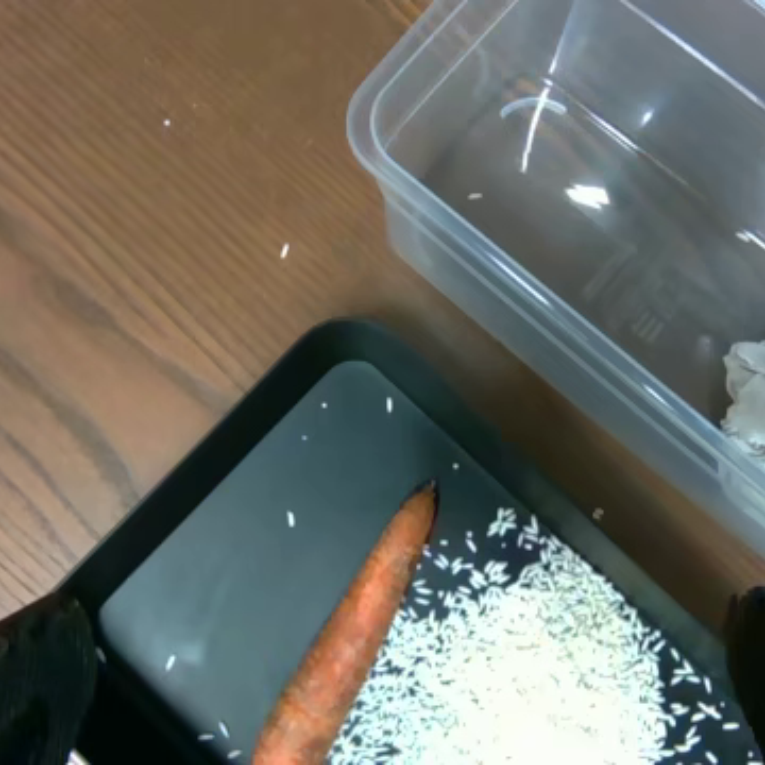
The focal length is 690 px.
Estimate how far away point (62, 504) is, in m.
0.294
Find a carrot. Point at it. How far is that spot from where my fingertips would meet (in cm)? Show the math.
Where the fingertips would meet: pixel (397, 628), depth ≈ 9.5 cm
Carrot: pixel (321, 691), depth ≈ 26.3 cm
Forward = object depth - fingertip depth = 26.3 - 9.5 = 16.8 cm
Right of the fingertips ≈ -3.1 cm
Down from the fingertips ≈ 8.4 cm
Distance = sqrt(forward^2 + right^2 + down^2) = sqrt(16.8^2 + (-3.1)^2 + 8.4^2) = 19.0 cm
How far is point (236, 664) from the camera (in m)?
0.284
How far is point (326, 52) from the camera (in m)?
0.327
